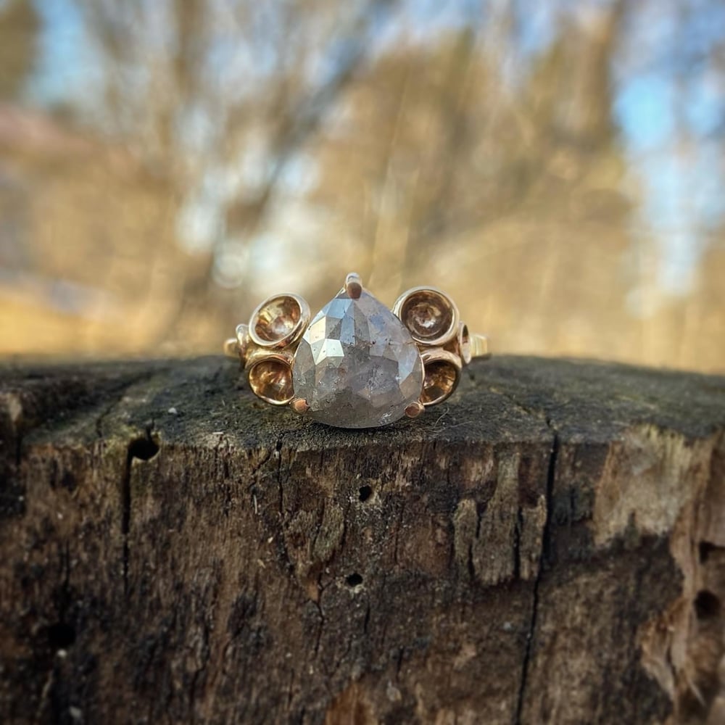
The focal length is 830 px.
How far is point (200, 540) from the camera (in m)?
0.059
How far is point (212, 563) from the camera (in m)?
0.059
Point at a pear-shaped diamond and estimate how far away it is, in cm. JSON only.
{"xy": [357, 365], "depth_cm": 6.1}
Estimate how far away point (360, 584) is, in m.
0.060
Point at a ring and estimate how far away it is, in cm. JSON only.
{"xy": [357, 355], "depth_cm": 6.1}
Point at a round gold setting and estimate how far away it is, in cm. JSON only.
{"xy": [428, 315], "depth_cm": 6.6}
